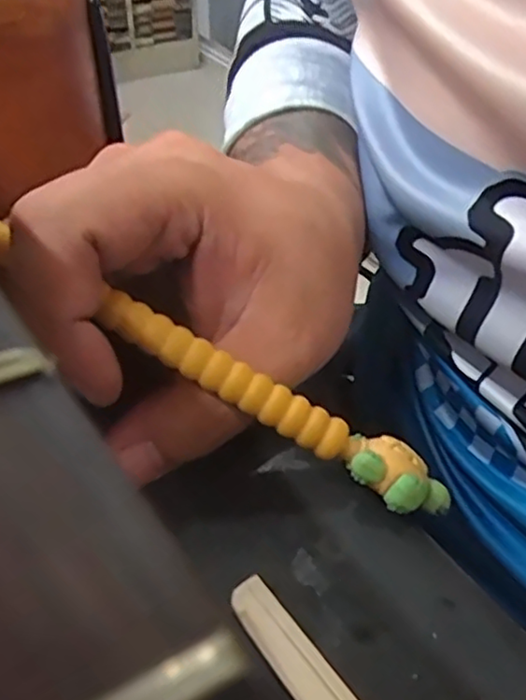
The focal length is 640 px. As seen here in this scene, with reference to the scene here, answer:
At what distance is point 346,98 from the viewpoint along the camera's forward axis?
0.932 feet

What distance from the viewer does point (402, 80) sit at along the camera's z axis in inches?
8.54

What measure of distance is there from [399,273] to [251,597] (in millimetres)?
138

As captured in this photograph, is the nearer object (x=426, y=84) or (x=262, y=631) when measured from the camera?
(x=262, y=631)

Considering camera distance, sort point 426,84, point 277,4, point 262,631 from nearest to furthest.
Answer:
point 262,631, point 426,84, point 277,4

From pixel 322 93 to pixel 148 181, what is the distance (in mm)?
155

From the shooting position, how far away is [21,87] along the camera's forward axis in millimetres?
185

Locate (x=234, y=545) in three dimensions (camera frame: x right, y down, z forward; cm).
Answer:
(-0.7, 4.8, 15.3)

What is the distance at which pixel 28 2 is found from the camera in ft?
0.580

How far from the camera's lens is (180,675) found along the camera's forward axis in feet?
0.417

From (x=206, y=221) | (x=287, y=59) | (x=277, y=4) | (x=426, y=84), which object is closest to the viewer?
(x=206, y=221)

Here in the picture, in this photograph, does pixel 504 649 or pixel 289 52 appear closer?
pixel 504 649

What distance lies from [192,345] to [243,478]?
38 mm

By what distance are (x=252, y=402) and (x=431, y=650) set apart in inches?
2.76

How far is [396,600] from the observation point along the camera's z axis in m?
0.142

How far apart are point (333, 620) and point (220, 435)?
0.180 ft

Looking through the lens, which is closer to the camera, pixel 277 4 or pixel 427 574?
pixel 427 574

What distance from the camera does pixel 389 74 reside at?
0.223m

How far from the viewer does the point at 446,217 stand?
20.5 centimetres

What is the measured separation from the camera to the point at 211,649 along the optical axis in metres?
0.132

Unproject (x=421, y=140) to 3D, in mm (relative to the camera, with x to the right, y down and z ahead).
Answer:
(50, -65, 213)

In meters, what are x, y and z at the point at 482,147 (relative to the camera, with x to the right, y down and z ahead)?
(0.063, -0.058, 0.194)
